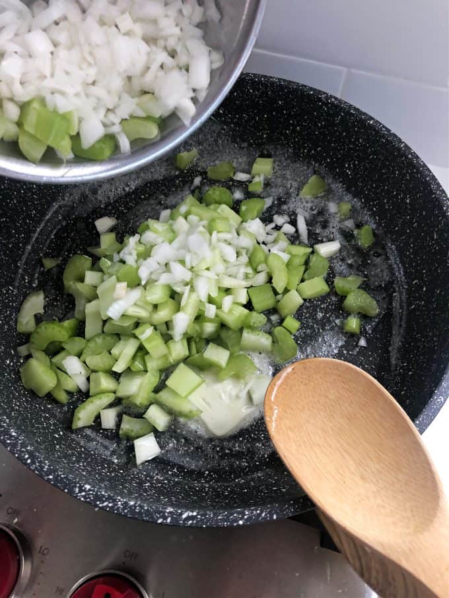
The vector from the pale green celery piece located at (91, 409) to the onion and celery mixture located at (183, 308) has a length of 67 mm.
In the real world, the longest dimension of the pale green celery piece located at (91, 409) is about 25 mm.
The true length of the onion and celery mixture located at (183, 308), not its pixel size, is 185 mm.
